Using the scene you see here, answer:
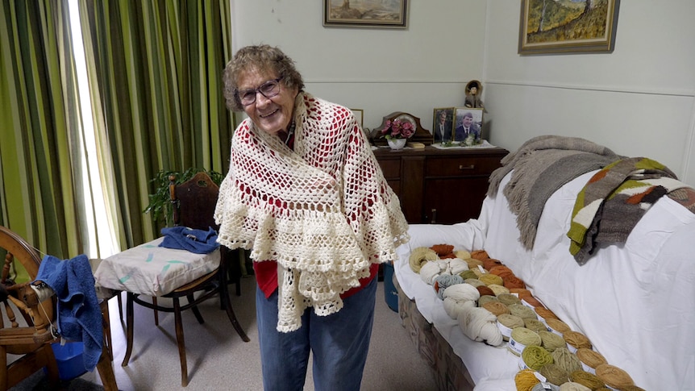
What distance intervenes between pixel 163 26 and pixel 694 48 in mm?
2598

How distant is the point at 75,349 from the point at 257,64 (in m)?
1.69

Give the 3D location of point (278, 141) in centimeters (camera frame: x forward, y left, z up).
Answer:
(124, 18, 14)

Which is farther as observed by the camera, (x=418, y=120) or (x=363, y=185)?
(x=418, y=120)

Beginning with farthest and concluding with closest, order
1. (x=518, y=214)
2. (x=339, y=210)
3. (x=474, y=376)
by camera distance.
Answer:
(x=518, y=214) → (x=474, y=376) → (x=339, y=210)

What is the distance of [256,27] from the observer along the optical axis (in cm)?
301

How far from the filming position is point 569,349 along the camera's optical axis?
1.70 m

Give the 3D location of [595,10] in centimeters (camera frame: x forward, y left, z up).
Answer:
(223, -116, 87)

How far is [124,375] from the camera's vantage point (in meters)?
2.17

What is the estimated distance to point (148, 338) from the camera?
8.07 ft

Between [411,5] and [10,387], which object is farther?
[411,5]

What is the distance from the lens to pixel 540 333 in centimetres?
175

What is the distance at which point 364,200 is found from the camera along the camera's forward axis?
4.10ft

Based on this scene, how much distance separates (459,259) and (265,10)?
192 centimetres

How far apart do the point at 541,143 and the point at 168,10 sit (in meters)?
2.18

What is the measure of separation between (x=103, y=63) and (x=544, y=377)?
2672 millimetres

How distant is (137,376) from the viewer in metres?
2.17

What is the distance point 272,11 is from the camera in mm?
2992

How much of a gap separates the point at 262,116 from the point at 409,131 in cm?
195

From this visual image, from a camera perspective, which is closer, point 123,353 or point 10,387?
point 10,387

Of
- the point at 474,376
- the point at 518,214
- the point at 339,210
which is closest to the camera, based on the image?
the point at 339,210

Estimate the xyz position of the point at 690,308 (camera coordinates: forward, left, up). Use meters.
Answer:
(1.37, -0.98, -0.32)

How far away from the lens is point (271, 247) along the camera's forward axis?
127 cm
